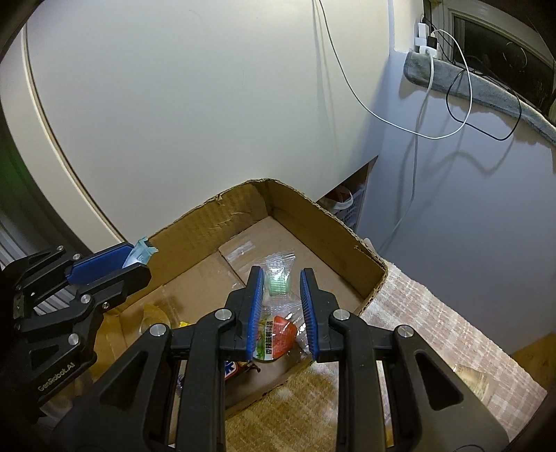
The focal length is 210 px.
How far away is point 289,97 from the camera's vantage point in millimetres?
269

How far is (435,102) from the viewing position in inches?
13.26

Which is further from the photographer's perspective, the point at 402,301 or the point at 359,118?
the point at 359,118

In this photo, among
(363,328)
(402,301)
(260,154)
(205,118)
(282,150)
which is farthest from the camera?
(282,150)

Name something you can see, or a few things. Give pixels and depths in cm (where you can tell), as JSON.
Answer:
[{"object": "green candy", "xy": [277, 278], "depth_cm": 12.9}, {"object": "chocolate bar", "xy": [231, 370], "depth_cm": 13.5}, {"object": "large clear cracker pack", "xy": [476, 379]}, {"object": "open cardboard box", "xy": [313, 216], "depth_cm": 19.9}, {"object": "red-green packet", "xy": [278, 337], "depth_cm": 15.4}, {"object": "plaid cloth", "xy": [434, 313], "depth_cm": 15.9}]

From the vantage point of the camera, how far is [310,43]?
0.229 meters

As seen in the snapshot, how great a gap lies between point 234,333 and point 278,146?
11.20 inches

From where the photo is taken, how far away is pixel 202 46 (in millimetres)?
155

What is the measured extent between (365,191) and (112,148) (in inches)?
27.85

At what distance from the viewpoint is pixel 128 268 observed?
103 millimetres

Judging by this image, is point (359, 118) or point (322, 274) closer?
point (322, 274)

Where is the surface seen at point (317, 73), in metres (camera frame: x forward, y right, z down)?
(0.270, 0.058, -0.225)

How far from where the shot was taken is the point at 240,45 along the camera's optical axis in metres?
0.179

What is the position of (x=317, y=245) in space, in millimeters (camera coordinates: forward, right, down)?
(217, 39, 27)

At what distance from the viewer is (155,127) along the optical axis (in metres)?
0.178

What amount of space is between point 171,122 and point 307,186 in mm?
285

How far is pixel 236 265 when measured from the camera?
22.2 cm

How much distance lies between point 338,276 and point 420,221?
528mm
